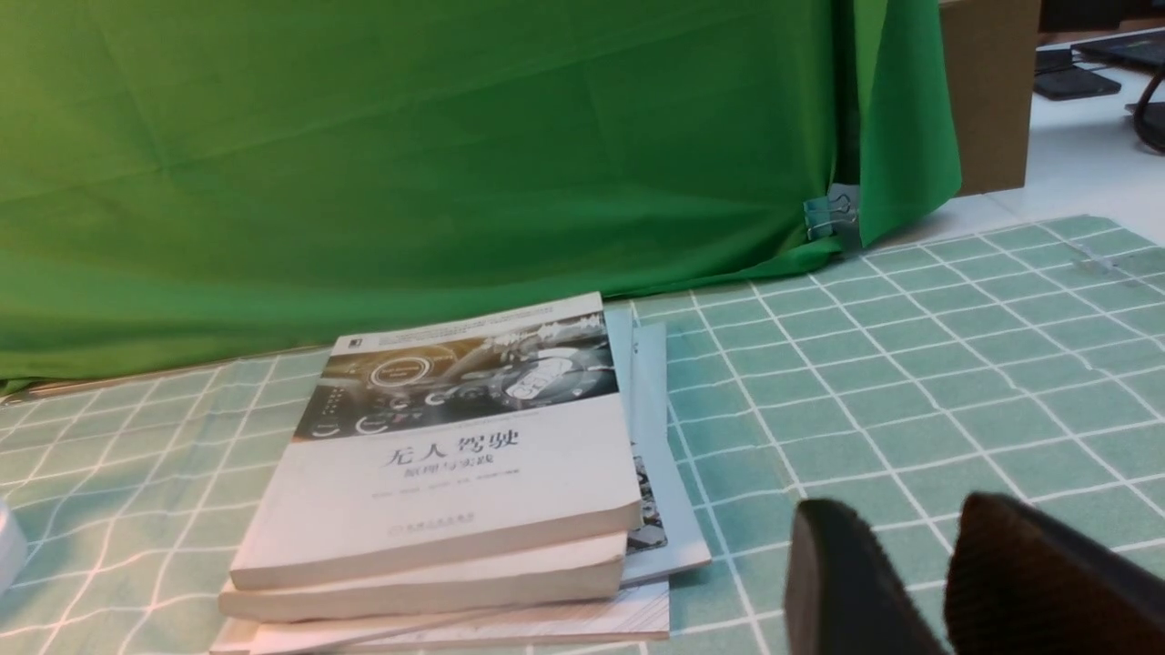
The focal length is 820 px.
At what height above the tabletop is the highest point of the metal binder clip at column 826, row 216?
Around 4.7 centimetres
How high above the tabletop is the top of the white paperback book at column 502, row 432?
Around 3.8 centimetres
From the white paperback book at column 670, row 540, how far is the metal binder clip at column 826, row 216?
Around 36.0 centimetres
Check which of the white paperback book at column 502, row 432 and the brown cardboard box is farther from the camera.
The brown cardboard box
